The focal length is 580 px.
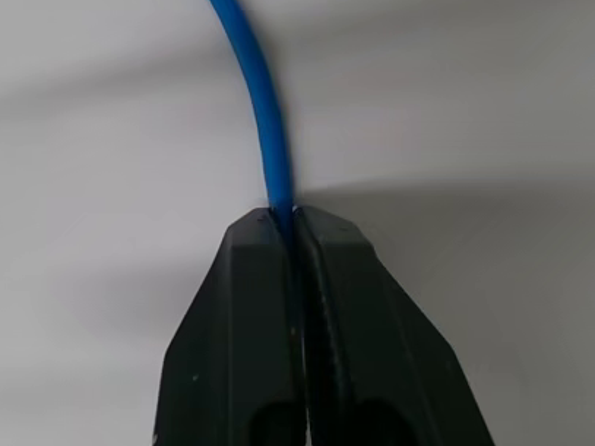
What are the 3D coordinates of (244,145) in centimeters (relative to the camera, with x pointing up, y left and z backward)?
(1.4, 0.9, -10.2)

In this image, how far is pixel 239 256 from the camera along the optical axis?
0.240ft

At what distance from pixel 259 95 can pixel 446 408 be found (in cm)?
5.6

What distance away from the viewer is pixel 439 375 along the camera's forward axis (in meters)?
0.068

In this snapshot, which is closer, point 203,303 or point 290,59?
point 203,303

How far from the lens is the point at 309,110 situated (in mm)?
99

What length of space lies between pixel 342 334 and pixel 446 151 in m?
0.044

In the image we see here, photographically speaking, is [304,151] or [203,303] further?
[304,151]

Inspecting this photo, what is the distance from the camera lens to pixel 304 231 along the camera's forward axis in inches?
3.29

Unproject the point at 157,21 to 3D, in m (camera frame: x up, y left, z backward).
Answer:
(0.036, 0.025, -0.099)

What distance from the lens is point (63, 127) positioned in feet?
0.354

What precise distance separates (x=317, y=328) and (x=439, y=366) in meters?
0.015

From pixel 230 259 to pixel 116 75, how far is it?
5.1 cm

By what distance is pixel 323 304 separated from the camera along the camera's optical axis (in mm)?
72

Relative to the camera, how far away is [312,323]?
7.6 centimetres

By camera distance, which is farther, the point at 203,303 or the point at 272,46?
the point at 272,46

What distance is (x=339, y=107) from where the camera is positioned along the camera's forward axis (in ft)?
0.323

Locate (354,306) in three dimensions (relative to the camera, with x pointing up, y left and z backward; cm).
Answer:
(-1.0, -0.7, -7.1)

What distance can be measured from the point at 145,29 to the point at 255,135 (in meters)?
0.028

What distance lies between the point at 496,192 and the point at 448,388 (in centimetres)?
4.4

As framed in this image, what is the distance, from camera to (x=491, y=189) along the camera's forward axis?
3.97 inches
